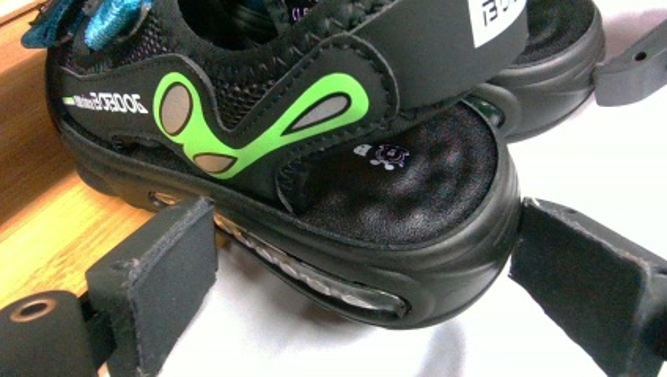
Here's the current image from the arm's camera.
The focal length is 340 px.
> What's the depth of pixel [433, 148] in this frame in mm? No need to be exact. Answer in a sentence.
The camera sees pixel [433, 148] at a depth of 85mm.
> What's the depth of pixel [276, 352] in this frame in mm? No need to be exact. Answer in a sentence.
The camera sees pixel [276, 352] at a depth of 111mm.
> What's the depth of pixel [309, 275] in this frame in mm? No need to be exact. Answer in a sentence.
The camera sees pixel [309, 275] at a depth of 86mm.
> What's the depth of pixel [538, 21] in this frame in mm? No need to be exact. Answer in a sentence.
The camera sees pixel [538, 21] at a depth of 124mm.
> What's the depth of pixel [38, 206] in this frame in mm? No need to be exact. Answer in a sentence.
The camera sees pixel [38, 206] at a depth of 138mm.
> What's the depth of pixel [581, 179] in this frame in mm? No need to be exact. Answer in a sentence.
The camera sees pixel [581, 179] at a depth of 140mm.
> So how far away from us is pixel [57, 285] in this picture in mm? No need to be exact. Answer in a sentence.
The camera sees pixel [57, 285] at a depth of 121mm.
